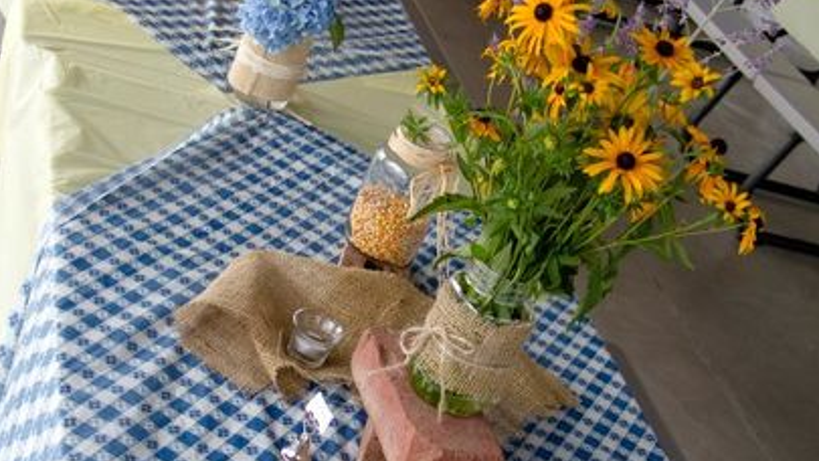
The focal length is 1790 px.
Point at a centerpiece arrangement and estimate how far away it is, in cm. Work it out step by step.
Location: (565, 174)
Endpoints: (451, 409), (638, 21)
Apparent span = √((638 − 451)² + (409 − 21)²) = 431 px
True span ≈ 30.1 cm
Depth = focal length × true span / apparent span = 1790 × 30.1 / 431 = 125.0 cm
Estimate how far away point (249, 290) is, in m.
1.444
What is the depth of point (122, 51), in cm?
183.4
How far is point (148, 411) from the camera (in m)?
1.337
